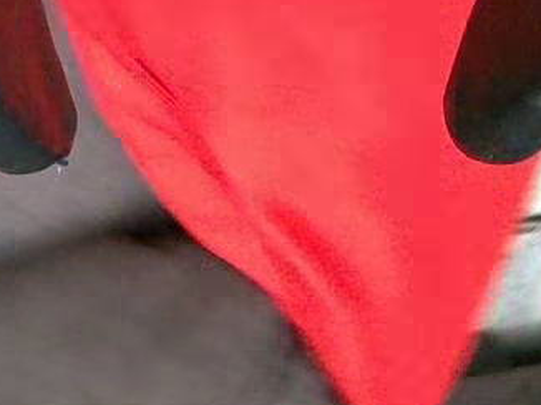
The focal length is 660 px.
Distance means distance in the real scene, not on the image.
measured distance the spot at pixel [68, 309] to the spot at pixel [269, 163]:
4 inches
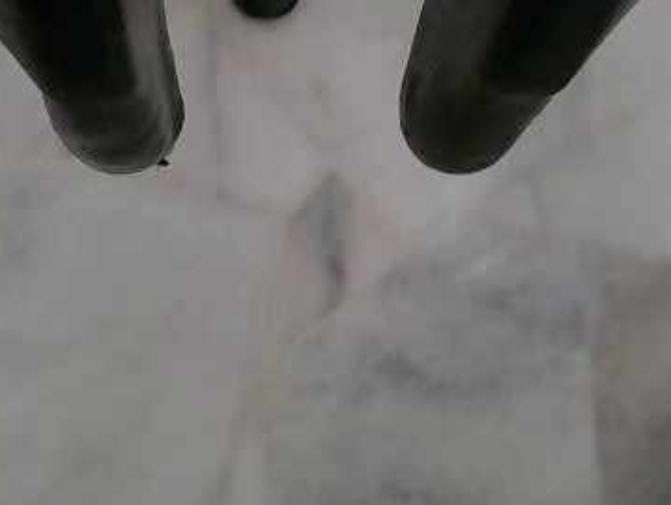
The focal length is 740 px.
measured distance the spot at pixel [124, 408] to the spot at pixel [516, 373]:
14 inches
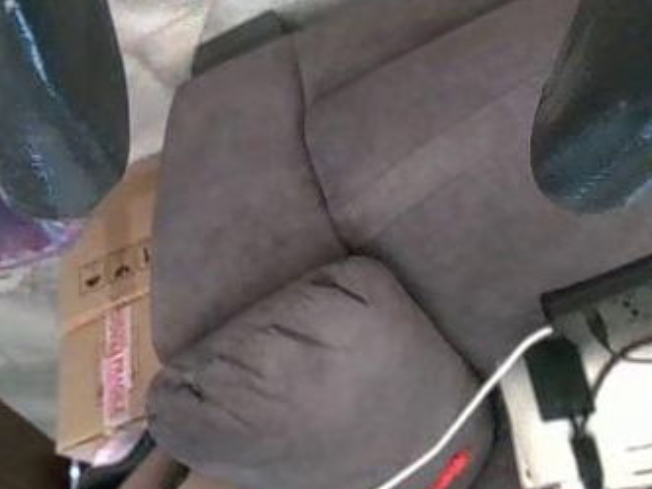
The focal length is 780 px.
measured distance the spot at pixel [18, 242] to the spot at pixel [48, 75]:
37 inches
